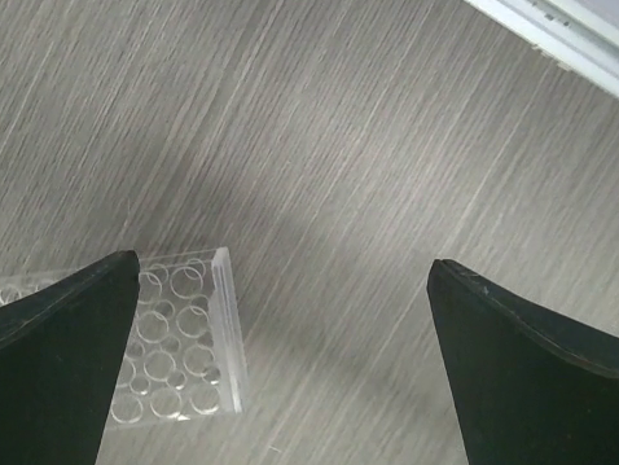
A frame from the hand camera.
**Question:** What's the camera's distance to pixel column 238, row 143? I need it in mm.
**Answer:** 255 mm

**Question:** I'd like to know which is nearer the camera: pixel column 389, row 406 or pixel column 34, row 152.
**Answer:** Pixel column 34, row 152

**Question:** What is the Euclidean distance between pixel column 34, row 152 and pixel column 499, row 206? I need it in mm.
**Answer:** 242 mm

**Question:** Now determine: pixel column 499, row 206 or pixel column 474, row 295, which is farther from the camera?
**Answer:** Pixel column 499, row 206

**Question:** So how far away from us is pixel column 523, row 25 in this picture? I need it in mm.
**Answer:** 262 mm

